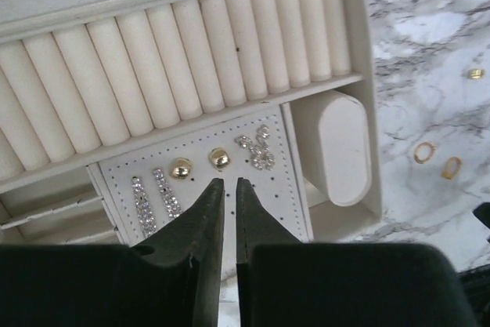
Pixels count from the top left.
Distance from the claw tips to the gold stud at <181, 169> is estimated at 43 mm.
